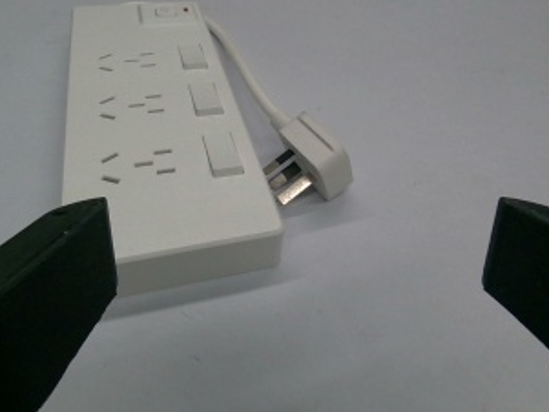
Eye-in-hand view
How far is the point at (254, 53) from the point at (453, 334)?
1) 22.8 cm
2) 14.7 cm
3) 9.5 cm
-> 1
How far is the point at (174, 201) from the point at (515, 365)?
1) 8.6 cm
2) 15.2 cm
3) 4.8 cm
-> 2
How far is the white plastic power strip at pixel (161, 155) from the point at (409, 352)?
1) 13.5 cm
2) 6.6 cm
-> 1
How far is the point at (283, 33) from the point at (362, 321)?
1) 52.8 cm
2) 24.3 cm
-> 2
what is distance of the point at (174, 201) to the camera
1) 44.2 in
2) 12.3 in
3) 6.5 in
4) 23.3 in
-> 3
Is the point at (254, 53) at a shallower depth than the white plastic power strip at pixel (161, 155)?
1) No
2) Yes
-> 1
